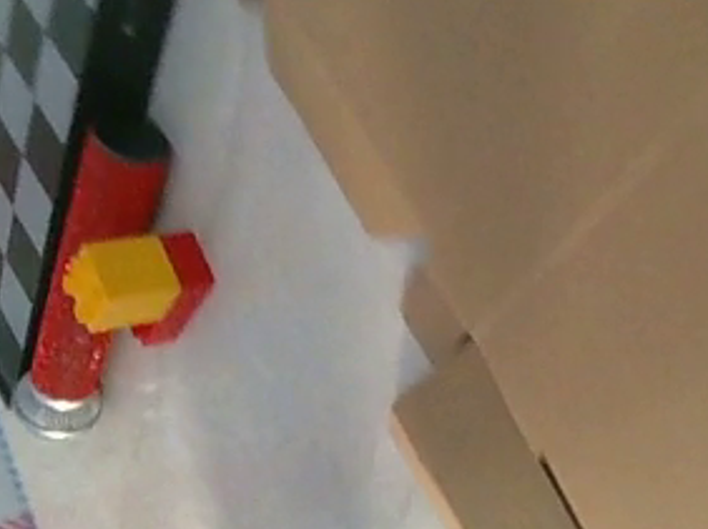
Report the point-to-point distance between the point at <445, 161> and the point at <18, 8>. I need it in centimetres.
29.3 cm
I'd like to know which is nearer the camera: the point at <322, 121> or the point at <445, 161>.
the point at <445, 161>
Can you tell how far the point at <430, 114> is from the camera (centimetres)?
36.1 cm
Which has the larger depth value, the point at <387, 452> or the point at <558, 254>?
the point at <387, 452>
